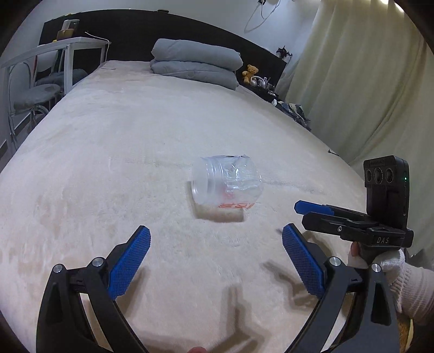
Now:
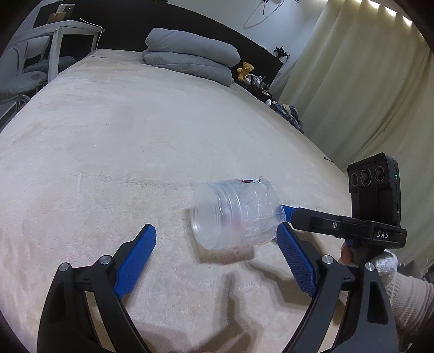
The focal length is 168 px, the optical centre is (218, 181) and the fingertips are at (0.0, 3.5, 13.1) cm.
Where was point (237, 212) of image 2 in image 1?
[220, 174]
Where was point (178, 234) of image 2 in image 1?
[182, 197]
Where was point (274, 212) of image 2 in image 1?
[251, 176]
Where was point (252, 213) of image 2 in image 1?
[231, 176]
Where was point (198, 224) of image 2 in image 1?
[196, 189]
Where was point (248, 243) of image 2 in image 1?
[231, 199]
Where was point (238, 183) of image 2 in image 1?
[223, 157]
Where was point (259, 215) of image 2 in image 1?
[237, 177]
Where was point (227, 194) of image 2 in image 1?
[213, 162]
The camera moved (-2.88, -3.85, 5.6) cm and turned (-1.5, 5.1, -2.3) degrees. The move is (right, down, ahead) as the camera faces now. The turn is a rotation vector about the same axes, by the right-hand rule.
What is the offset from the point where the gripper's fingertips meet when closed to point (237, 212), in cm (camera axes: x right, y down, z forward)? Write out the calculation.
Match in image 1: (220, 174)
Lens distortion: small
Without the rotation = (220, 174) rotated by (1.5, -5.1, 2.3) degrees = (205, 169)
Disparity in y = 169 − 212 = -43 px
Pixels from centre = 169 − 181 = -12 px
Depth = (focal length × move down − pixels from centre × move ahead) / disparity = (168 × (-3.85) − (-12) × 5.6) / (-43) = (-646.8 − (-67.2)) / (-43) = -579.6 / (-43) = 13.5 cm
Right of the camera = (x − centre x) × depth / focal length = (237 − 218) × 13.5 / 168 = 1.5 cm
Down from the camera = (y − centre y) × depth / focal length = (212 − 181) × 13.5 / 168 = 2.5 cm
From the fingertips = (right, down, depth) − fingertips = (1.5, 2.5, 13.5) − (0.0, 3.5, 13.1) = (1.5, -1.0, 0.4) cm
Between the fingers? maybe
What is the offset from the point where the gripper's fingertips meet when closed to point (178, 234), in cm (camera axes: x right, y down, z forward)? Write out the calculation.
Match in image 1: (182, 197)
Lens distortion: small
Without the rotation = (182, 197) rotated by (1.5, -5.1, 2.3) degrees = (166, 191)
Disparity in y = 191 − 234 = -43 px
Pixels from centre = 191 − 181 = 10 px
Depth = (focal length × move down − pixels from centre × move ahead) / disparity = (168 × (-3.85) − 10 × 5.6) / (-43) = (-646.8 − 56) / (-43) = -702.8 / (-43) = 16.3 cm
Right of the camera ≈ -4.0 cm
Down from the camera ≈ 5.4 cm
From the fingertips = (right, down, depth) − fingertips = (-4.0, 5.4, 16.3) − (0.0, 3.5, 13.1) = (-4.0, 1.9, 3.2) cm
Between the fingers? no
